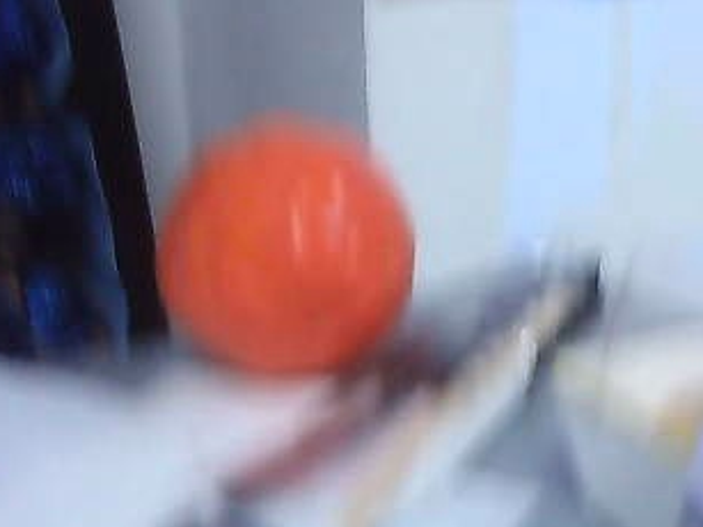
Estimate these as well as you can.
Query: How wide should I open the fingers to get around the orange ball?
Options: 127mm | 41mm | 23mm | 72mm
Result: 72mm
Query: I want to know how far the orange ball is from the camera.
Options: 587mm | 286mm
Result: 286mm
